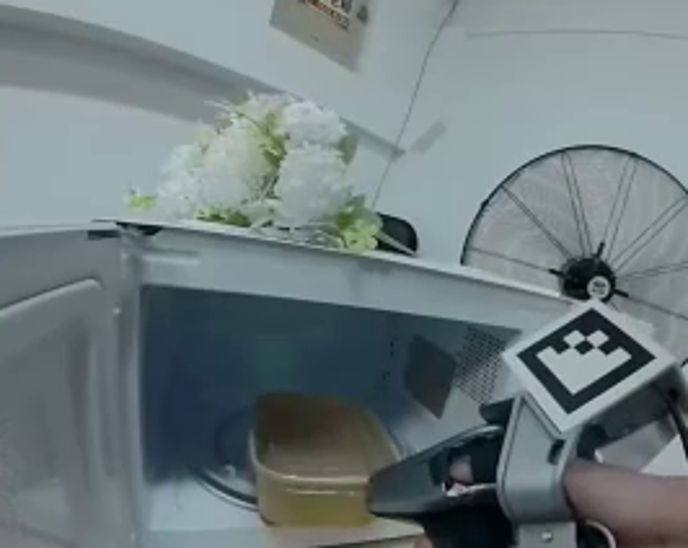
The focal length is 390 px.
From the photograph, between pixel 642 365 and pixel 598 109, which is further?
pixel 598 109

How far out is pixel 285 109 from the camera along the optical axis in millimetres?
250

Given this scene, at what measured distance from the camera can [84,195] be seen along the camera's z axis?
1086mm

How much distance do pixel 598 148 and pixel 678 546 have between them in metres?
1.144

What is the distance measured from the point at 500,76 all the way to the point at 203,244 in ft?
6.309

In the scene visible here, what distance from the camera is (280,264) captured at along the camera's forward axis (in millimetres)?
234

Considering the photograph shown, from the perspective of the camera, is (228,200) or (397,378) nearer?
(228,200)

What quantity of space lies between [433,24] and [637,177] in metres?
1.387

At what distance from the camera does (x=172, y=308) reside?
469 millimetres

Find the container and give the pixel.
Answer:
(311,456)

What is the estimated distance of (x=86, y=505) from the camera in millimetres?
156

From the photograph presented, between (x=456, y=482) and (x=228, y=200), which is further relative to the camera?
(x=228, y=200)

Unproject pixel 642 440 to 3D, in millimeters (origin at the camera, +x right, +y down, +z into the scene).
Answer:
(166, 84, 166)

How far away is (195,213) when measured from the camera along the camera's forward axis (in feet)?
0.915

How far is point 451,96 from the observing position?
1.869 meters

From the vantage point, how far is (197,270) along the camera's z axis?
8.69 inches

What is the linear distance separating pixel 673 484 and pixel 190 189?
331 millimetres

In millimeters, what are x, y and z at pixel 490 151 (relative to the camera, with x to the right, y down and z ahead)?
(640, -572, 1718)
